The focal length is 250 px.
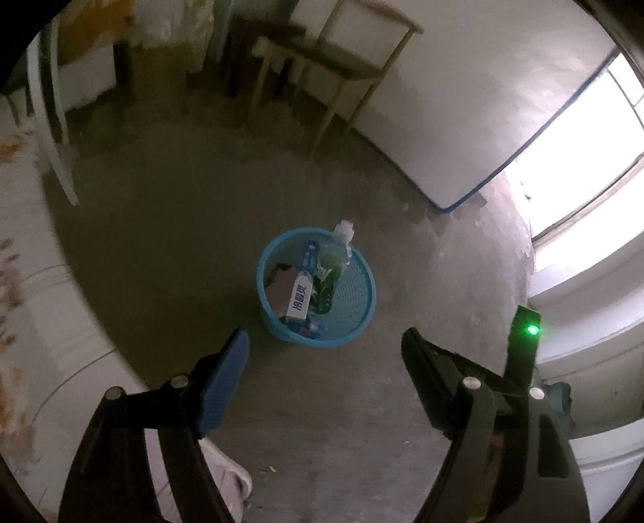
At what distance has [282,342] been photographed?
62.4cm

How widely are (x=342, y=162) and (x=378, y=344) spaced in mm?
760

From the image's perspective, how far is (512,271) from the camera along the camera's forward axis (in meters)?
1.322

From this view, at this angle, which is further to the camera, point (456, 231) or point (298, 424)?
point (456, 231)

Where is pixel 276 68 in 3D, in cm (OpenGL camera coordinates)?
(-27.6, 122.1, -109.4)

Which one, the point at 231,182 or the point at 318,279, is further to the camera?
the point at 231,182

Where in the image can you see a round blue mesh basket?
(358,294)

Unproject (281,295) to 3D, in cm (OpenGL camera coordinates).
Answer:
(-8.8, -5.2, -52.5)

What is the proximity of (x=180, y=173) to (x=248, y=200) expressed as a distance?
0.270 m

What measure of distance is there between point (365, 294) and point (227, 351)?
18.30 inches

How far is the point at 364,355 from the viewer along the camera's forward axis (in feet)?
2.292

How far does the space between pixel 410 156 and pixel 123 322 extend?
1.307 meters

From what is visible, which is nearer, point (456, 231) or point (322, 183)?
point (322, 183)

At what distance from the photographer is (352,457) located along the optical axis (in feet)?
1.828

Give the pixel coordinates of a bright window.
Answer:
(584, 161)

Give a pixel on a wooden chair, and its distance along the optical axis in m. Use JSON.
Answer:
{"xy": [342, 68], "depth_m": 0.594}

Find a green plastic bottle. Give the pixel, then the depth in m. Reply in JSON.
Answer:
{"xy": [328, 274], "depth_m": 0.524}

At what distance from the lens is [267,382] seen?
56.9 cm

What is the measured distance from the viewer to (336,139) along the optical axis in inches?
42.04

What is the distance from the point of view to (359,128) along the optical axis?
1121mm

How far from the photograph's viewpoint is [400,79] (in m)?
0.825
